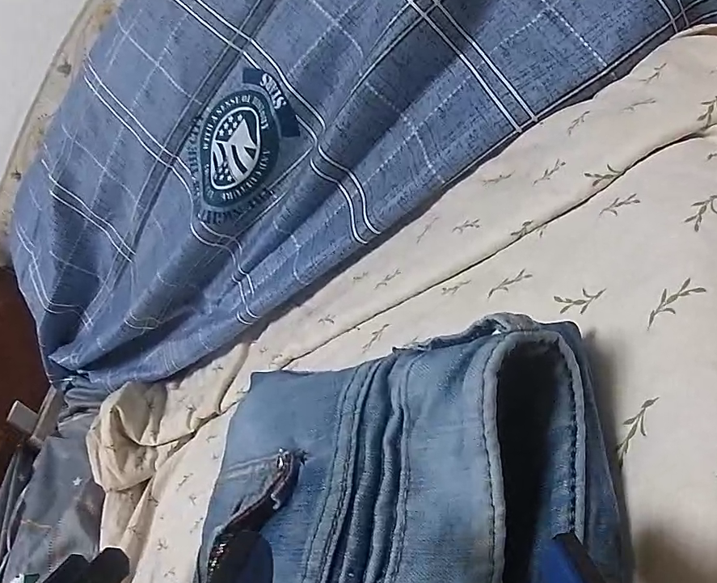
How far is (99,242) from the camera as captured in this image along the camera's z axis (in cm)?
63.2

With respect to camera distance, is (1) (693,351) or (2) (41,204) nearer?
(1) (693,351)

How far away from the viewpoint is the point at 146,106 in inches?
20.20

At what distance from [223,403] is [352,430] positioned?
1.210 feet

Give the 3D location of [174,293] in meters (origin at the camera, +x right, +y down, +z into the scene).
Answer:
(-0.213, -0.005, 0.551)

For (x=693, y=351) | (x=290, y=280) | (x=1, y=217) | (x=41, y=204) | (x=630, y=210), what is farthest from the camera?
(x=1, y=217)

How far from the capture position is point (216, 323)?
1.769ft

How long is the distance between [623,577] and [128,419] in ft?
1.898

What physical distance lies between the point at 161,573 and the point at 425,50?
19.76 inches

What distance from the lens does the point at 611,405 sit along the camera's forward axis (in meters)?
0.165

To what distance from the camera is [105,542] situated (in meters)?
0.484

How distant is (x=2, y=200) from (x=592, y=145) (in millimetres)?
1226

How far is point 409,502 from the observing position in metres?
0.156

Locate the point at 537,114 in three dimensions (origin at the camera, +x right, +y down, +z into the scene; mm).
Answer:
(128, -138, 338)

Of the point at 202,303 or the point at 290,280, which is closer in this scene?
the point at 290,280

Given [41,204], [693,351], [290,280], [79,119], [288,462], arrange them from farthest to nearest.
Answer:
[41,204] > [79,119] > [290,280] > [288,462] > [693,351]

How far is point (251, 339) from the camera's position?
0.541 m

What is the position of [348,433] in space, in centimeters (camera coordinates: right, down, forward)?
(-0.4, 5.3, 18.0)

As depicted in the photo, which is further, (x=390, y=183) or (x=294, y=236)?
(x=294, y=236)

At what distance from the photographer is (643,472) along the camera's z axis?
13.6cm

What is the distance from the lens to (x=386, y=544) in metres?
0.153

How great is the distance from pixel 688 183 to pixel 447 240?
0.176 m

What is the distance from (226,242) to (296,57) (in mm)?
203
